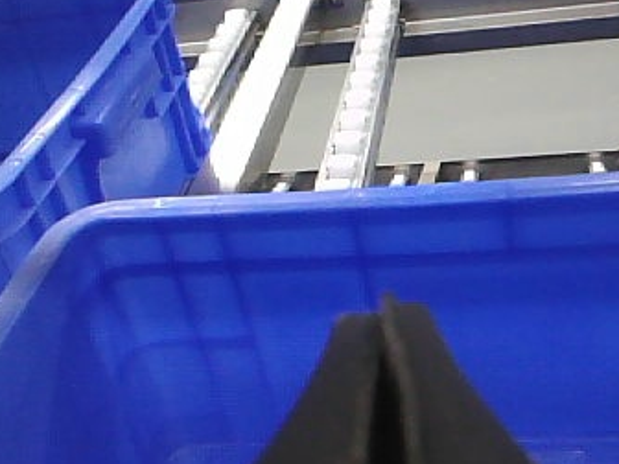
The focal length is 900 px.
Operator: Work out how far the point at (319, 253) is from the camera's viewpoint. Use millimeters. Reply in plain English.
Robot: Judging by eye, the point at (319, 253) is 430mm from the camera.
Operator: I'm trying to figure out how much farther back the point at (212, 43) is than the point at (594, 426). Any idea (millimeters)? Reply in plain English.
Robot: The depth offset of the point at (212, 43) relative to the point at (594, 426) is 532mm.
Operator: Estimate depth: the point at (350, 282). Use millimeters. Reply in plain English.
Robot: The point at (350, 282) lies at roughly 438mm from the camera.
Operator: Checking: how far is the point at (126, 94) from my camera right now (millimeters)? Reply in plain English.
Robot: From the viewpoint of this photo, the point at (126, 94) is 615mm away.
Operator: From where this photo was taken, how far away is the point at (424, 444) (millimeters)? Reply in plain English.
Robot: The point at (424, 444) is at a depth of 83mm.
